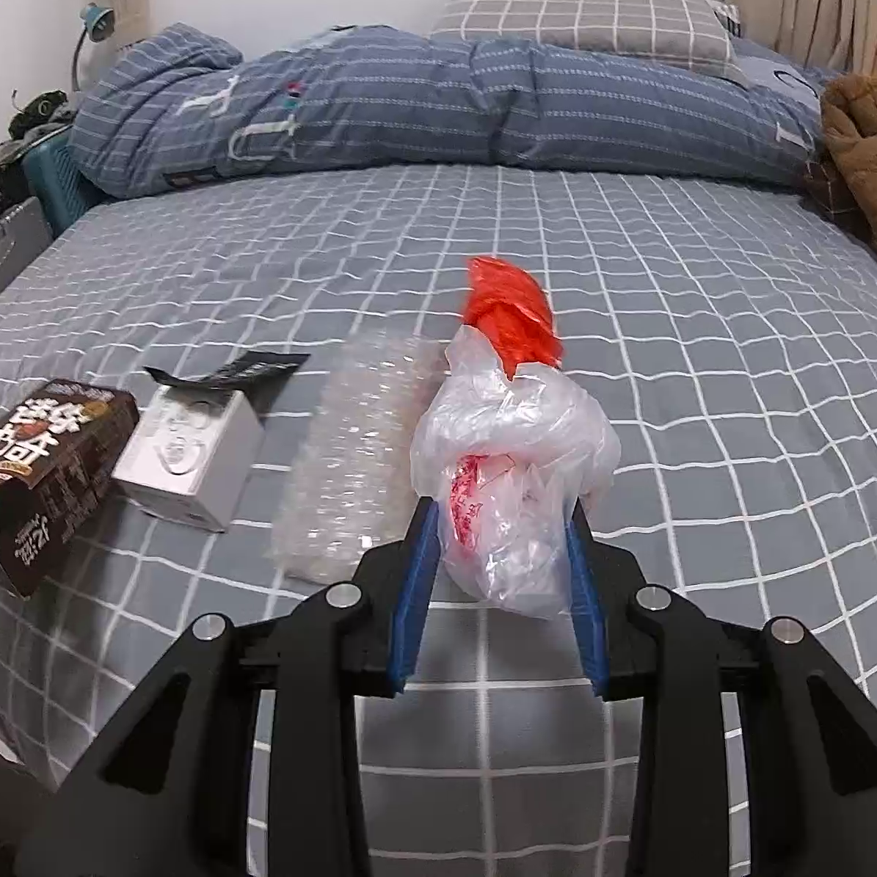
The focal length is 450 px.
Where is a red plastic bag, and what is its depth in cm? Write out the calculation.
Position in the image: (506, 308)
Edges: (468, 324), (547, 303)
Size in the image = √((547 - 468)² + (324 - 303)²) = 82 px
True size ≈ 4.8 cm
Distance from the camera = focal length · true size / size in the image = 450 · 4.8 / 82 = 26.3 cm
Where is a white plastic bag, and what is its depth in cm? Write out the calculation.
Position in the image: (506, 454)
Edges: (412, 441), (576, 498)
Size in the image = √((576 - 412)² + (498 - 441)²) = 174 px
True size ≈ 4.9 cm
Distance from the camera = focal length · true size / size in the image = 450 · 4.9 / 174 = 12.7 cm
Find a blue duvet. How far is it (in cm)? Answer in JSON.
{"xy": [180, 113], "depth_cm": 58.4}
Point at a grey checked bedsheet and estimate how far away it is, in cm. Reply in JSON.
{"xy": [831, 457], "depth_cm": 24.4}
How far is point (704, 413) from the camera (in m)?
0.27
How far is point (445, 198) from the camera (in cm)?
55.9
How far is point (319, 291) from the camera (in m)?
0.37
